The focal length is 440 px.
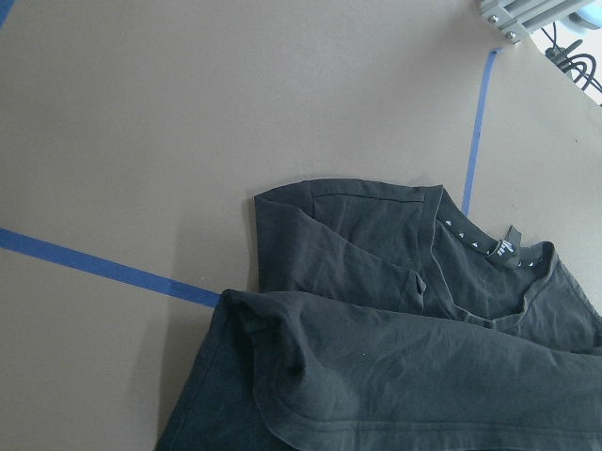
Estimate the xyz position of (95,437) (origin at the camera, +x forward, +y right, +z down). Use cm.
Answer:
(24.9, -11.8, 12.0)

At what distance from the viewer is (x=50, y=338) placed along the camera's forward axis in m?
0.243

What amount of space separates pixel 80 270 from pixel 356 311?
18.0 centimetres

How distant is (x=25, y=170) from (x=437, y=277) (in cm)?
32.4

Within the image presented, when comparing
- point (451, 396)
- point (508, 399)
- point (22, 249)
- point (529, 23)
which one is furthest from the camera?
point (529, 23)

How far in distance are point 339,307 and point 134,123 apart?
18.3 cm

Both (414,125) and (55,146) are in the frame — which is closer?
(55,146)

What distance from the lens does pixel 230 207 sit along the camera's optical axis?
30.7 cm

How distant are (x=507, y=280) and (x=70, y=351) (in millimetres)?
398

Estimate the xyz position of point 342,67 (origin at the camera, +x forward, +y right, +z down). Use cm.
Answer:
(37.2, 3.5, -13.7)

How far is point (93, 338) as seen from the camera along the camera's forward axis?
0.833 feet

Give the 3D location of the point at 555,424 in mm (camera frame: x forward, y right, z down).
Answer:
(400, 233, 180)

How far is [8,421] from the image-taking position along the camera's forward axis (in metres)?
0.229

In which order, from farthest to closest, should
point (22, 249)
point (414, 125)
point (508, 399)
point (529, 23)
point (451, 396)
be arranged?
point (529, 23)
point (414, 125)
point (508, 399)
point (451, 396)
point (22, 249)

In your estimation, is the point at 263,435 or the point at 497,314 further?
the point at 497,314

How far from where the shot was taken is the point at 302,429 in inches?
10.74

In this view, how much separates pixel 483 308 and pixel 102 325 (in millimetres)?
336

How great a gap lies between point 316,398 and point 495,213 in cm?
29.6

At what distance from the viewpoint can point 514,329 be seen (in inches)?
17.43

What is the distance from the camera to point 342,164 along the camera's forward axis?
363 mm

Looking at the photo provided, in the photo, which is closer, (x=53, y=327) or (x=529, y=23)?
(x=53, y=327)

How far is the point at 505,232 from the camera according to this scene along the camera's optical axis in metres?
0.465

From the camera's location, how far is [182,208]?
11.36 inches
